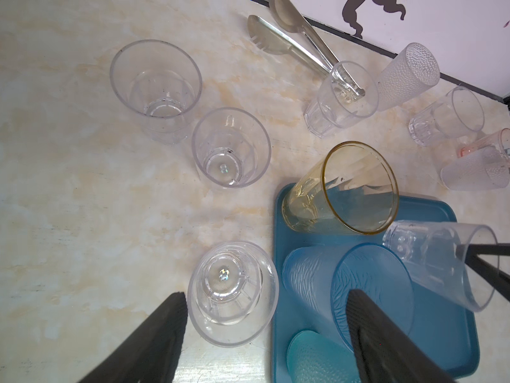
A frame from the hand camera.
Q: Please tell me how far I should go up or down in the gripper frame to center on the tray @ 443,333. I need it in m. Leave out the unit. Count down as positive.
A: 0.283
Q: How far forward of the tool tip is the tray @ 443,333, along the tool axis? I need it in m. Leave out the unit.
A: 0.151
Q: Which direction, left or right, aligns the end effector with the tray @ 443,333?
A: right
